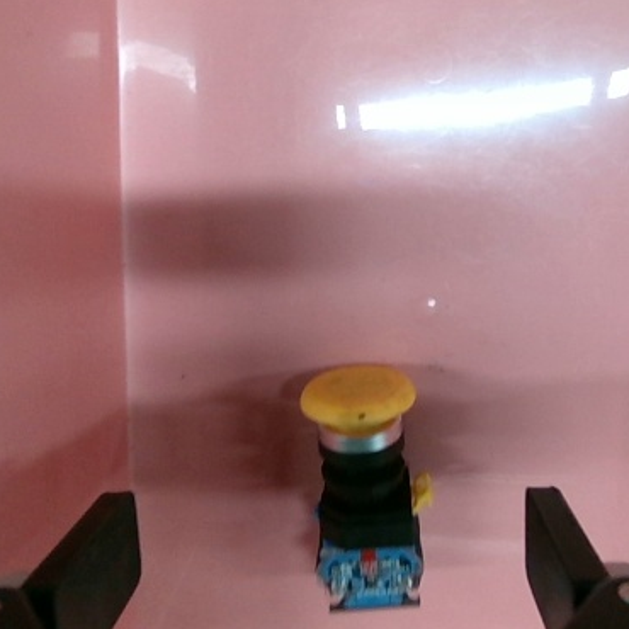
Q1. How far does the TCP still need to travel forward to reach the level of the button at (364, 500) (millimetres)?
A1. 55 millimetres

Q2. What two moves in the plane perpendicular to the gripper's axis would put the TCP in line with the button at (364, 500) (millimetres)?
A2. right by 7 millimetres / down by 26 millimetres

